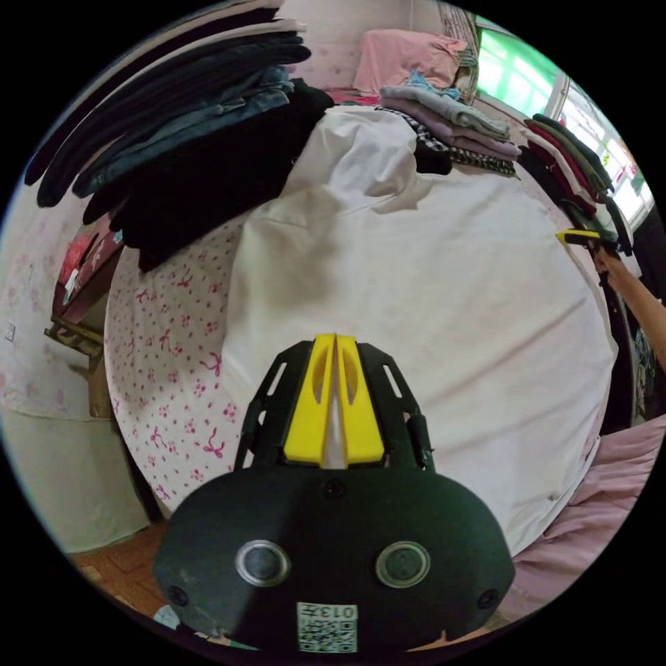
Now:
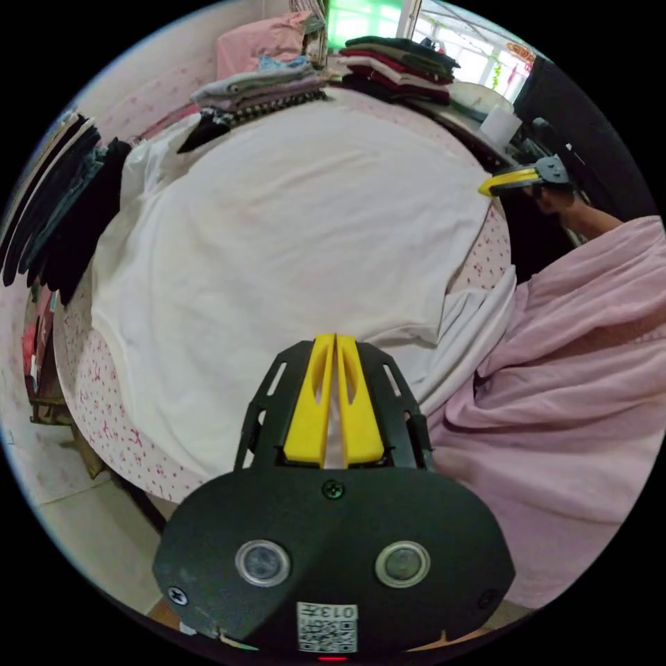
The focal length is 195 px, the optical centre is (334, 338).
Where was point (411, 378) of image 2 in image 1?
[534, 516]
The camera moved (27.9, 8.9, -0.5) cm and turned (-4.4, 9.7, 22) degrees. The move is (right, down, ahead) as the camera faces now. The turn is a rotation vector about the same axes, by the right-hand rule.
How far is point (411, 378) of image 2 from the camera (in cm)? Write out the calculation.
In image 1: (534, 516)
Lens distortion: too large to triangulate
Estimated depth ≈ 18.5 cm
